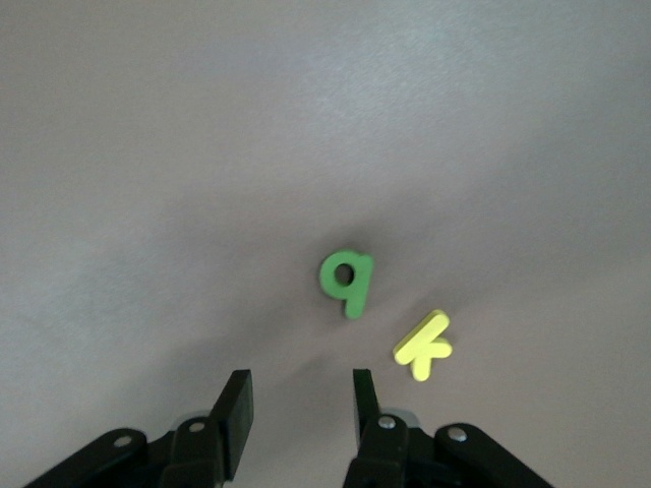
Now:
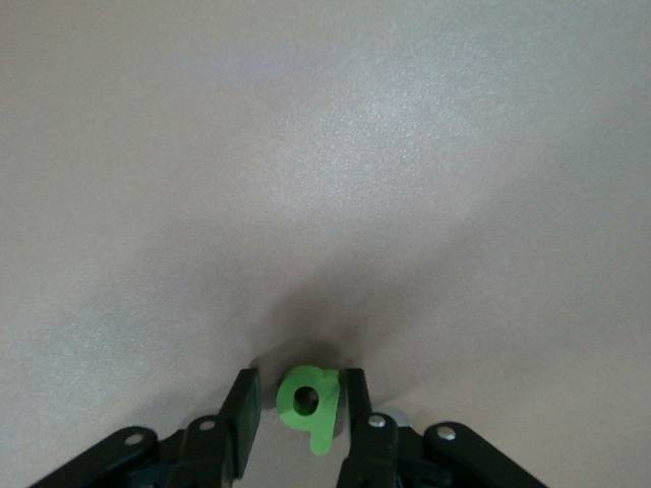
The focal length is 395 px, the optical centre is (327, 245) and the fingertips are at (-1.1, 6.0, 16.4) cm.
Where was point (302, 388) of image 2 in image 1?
[340, 265]
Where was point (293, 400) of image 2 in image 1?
[333, 274]
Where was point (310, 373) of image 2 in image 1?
[346, 256]
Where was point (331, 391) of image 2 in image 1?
[364, 268]
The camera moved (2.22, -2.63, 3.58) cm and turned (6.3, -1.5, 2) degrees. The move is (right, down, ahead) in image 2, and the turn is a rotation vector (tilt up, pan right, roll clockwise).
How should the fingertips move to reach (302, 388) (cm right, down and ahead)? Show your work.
In image 1: (340, 265)
Lens distortion: small
With the camera's turn undone = (340, 265) rotated by (-6.3, 1.5, -2) degrees = (352, 308)
Parallax in y = 308 − 388 = -80 px
Pixels from centre = 308 − 245 = 63 px
Depth = (focal length × move down − pixels from centre × move ahead) / parallax = (395 × (-2.63) − 63 × 3.58) / (-80) = (-1038.85 − 225.54) / (-80) = -1264.39 / (-80) = 15.8 cm
Right of the camera = (x − centre x) × depth / focal length = (302 − 327) × 15.8 / 395 = -1.0 cm
Down from the camera = (y − centre y) × depth / focal length = (388 − 245) × 15.8 / 395 = 5.7 cm
Offset = (right, down, depth) − fingertips = (-1.0, 5.7, 15.8) − (-1.1, 6.0, 16.4) = (0.1, -0.3, -0.6) cm
Would the fingertips close on that exact spot? yes
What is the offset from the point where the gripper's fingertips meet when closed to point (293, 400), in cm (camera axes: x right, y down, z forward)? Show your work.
In image 1: (333, 274)
Lens distortion: small
With the camera's turn undone = (333, 274) rotated by (-6.3, 1.5, -2) degrees = (345, 318)
Parallax in y = 318 − 400 = -82 px
Pixels from centre = 318 − 245 = 73 px
Depth = (focal length × move down − pixels from centre × move ahead) / parallax = (395 × (-2.63) − 73 × 3.58) / (-82) = (-1038.85 − 261.34) / (-82) = -1300.19 / (-82) = 15.9 cm
Right of the camera = (x − centre x) × depth / focal length = (293 − 327) × 15.9 / 395 = -1.4 cm
Down from the camera = (y − centre y) × depth / focal length = (400 − 245) × 15.9 / 395 = 6.2 cm
Offset = (right, down, depth) − fingertips = (-1.4, 6.2, 15.9) − (-1.1, 6.0, 16.4) = (-0.3, 0.2, -0.5) cm
Would the fingertips close on that exact spot? yes
